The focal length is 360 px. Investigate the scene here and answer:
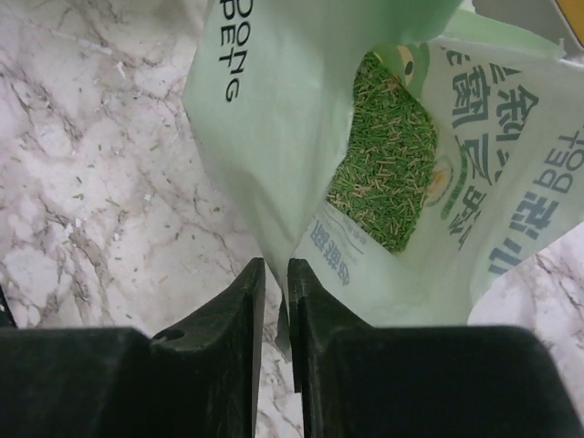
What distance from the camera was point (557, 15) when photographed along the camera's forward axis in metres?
0.276

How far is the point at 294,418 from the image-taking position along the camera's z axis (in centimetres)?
32.4

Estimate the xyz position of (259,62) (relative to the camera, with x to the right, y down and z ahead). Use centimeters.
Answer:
(-1.0, -4.8, 10.9)

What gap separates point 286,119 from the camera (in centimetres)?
10.7

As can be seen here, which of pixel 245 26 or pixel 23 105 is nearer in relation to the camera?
pixel 245 26

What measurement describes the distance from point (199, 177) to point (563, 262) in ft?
1.200

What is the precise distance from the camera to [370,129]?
25.1cm

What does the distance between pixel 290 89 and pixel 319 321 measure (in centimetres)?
6.7

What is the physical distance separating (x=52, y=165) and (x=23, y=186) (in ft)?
0.107

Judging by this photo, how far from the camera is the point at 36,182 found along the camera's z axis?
1.093ft

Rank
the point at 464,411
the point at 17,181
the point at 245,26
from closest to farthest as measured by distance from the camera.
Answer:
the point at 464,411, the point at 245,26, the point at 17,181

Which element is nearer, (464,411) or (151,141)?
(464,411)

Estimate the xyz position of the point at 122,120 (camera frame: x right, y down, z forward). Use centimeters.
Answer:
(-16.4, -9.6, 34.3)

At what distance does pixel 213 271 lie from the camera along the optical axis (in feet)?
1.093

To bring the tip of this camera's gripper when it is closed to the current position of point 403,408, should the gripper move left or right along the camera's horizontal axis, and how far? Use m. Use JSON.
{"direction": "right", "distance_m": 0.016}

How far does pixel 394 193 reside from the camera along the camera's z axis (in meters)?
0.249

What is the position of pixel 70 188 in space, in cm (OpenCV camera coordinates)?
(-20.9, -3.0, 33.4)

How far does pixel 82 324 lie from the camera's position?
1.059ft

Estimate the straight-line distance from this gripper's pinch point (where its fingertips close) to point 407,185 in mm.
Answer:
138

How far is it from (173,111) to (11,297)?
22.5 centimetres

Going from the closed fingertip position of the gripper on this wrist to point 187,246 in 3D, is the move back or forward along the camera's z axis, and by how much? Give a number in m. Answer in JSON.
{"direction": "forward", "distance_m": 0.185}

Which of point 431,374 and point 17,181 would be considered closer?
point 431,374

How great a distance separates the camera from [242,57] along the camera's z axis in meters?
0.110

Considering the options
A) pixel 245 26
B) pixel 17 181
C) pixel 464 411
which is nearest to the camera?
pixel 464 411

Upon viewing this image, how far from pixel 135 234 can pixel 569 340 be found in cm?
42.7

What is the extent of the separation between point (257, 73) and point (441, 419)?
0.103 m

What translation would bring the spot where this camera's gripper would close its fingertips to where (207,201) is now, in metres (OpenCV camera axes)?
(-0.074, -0.037, 0.190)
